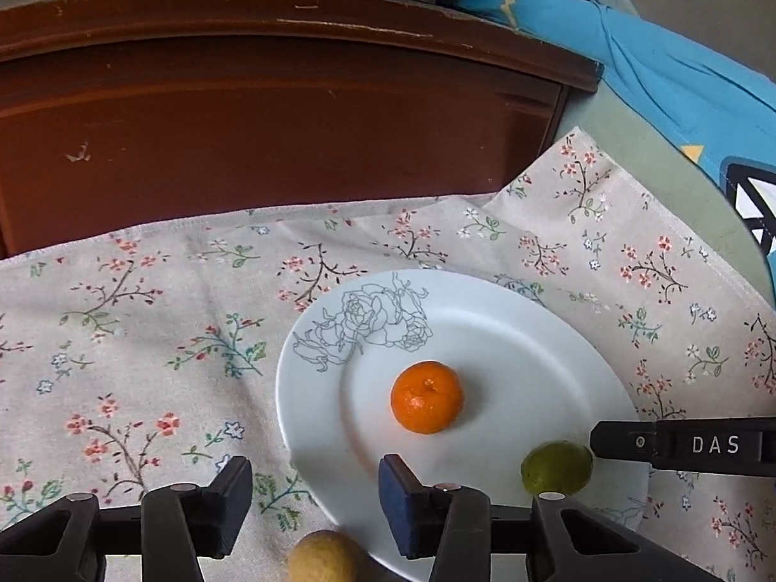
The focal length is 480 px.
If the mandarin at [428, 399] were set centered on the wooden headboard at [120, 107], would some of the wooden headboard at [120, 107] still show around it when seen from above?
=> Yes.
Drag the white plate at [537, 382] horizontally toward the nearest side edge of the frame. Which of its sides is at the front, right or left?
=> Right.
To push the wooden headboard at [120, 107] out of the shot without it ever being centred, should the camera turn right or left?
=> Right.
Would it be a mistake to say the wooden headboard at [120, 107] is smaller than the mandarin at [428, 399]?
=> Yes.
